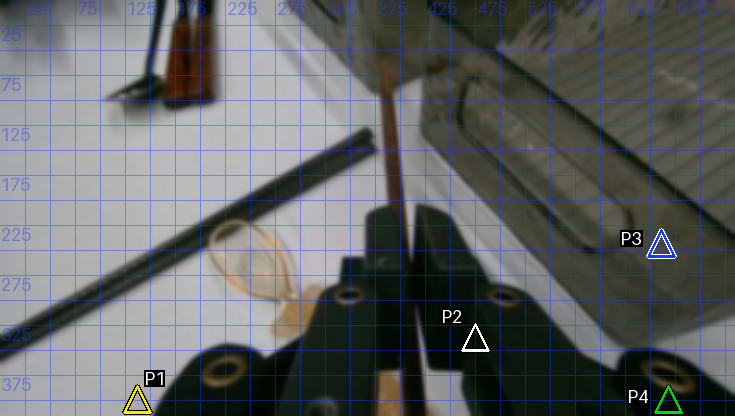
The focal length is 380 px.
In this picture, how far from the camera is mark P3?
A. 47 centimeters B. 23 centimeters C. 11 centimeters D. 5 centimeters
C
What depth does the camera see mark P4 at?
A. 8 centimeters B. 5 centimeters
B
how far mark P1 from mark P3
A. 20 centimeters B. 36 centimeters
A
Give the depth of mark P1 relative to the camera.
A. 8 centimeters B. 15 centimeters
B
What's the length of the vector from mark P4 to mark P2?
3 centimeters
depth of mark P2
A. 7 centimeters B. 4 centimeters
A
